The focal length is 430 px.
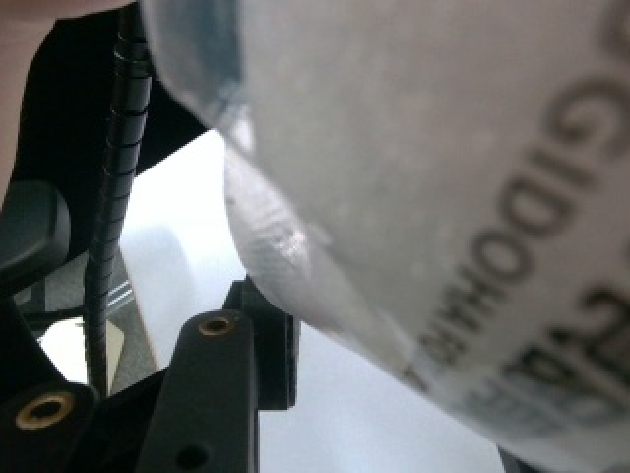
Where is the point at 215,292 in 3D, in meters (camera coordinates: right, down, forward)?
(-0.066, 0.037, 0.284)

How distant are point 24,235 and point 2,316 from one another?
65 millimetres

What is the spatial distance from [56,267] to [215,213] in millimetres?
119

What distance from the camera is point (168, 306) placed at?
29.0cm

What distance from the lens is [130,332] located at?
1191 millimetres

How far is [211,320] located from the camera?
82 millimetres

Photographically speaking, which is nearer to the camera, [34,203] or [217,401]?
[217,401]

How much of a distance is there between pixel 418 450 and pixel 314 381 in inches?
2.43

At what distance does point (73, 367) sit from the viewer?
1.05 m

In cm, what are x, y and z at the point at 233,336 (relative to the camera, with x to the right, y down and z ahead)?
(-1.5, 1.8, 7.9)

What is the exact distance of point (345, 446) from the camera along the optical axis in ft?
0.66

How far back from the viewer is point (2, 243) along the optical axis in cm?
23.4

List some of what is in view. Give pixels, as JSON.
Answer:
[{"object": "clear plastic pouch", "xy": [497, 198]}]

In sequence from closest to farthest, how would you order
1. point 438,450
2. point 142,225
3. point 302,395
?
1. point 438,450
2. point 302,395
3. point 142,225

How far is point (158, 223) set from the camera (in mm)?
345

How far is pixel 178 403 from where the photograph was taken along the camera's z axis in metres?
0.06

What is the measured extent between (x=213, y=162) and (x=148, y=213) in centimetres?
6.9
